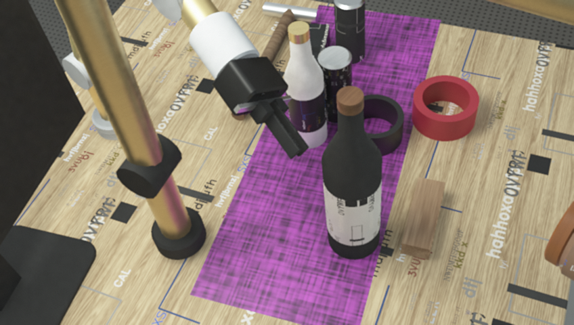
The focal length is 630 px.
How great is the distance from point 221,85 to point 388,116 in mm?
378

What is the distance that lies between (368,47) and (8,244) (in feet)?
2.328

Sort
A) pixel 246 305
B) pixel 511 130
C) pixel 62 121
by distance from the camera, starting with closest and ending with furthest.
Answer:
pixel 246 305, pixel 62 121, pixel 511 130

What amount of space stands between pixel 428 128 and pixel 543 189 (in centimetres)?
19.8

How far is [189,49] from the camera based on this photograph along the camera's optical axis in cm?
123.2

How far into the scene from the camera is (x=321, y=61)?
3.222ft

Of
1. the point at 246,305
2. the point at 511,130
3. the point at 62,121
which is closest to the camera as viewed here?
the point at 246,305

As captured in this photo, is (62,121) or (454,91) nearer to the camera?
(62,121)

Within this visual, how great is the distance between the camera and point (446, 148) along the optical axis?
1021 millimetres

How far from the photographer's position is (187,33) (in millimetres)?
1262

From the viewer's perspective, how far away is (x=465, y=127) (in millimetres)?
1014

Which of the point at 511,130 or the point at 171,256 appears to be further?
the point at 511,130

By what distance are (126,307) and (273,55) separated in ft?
1.726

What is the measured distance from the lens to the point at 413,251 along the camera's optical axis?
35.30 inches

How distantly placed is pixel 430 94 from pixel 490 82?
0.122 meters

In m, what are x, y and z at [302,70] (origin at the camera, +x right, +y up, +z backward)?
(0.022, 0.135, -0.924)

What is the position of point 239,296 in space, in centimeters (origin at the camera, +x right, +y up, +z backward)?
(-6.7, -18.9, -89.5)

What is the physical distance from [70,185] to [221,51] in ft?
1.411

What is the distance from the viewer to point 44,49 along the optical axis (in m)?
0.880

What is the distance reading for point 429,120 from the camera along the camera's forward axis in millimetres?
1006

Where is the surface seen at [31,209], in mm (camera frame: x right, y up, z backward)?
(-415, -76, -1026)

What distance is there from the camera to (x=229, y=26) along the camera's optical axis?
30.90 inches
